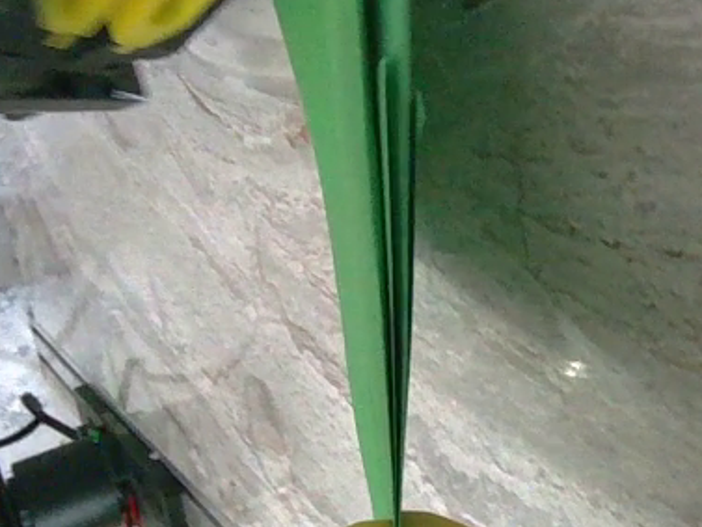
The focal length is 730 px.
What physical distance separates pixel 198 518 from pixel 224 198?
21.3 cm

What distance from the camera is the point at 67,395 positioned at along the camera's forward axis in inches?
24.98

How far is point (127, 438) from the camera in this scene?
1.494 ft

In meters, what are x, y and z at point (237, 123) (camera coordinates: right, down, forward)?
(-0.032, -0.040, 0.212)

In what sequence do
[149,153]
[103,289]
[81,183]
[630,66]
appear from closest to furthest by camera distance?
1. [630,66]
2. [149,153]
3. [81,183]
4. [103,289]

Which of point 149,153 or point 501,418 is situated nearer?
point 501,418

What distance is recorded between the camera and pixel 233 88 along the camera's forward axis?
0.682 feet

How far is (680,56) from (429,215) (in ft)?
0.206

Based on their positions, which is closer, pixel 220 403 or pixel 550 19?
pixel 550 19

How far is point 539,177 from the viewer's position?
0.392 ft

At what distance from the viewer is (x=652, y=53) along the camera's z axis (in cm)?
9.6

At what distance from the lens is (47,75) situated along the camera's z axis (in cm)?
14.4

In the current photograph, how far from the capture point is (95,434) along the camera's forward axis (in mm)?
473

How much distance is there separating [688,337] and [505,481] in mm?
59

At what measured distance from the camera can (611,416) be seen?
11.9 centimetres

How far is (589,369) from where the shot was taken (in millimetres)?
120

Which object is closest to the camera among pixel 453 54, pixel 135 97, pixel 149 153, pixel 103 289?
pixel 453 54

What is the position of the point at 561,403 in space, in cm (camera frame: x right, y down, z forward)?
(3.8, 2.5, 12.8)

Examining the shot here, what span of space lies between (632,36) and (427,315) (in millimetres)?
75

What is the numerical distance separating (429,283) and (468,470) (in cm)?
4.2

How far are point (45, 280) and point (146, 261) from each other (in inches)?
11.55

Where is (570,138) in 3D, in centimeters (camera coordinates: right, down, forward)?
(3.4, -1.9, 11.2)

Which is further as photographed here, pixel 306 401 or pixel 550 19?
pixel 306 401
